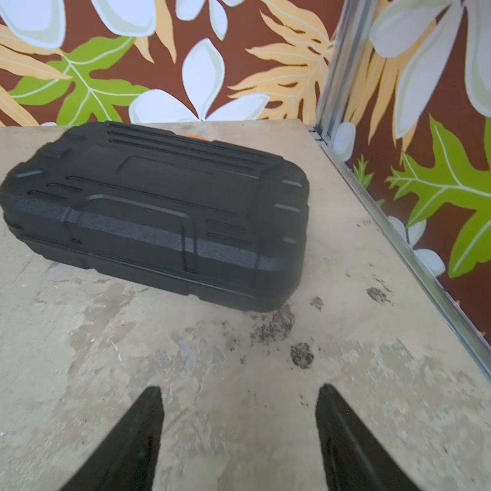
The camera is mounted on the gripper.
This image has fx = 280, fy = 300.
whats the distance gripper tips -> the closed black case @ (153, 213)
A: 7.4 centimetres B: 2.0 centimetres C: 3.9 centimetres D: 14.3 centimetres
D
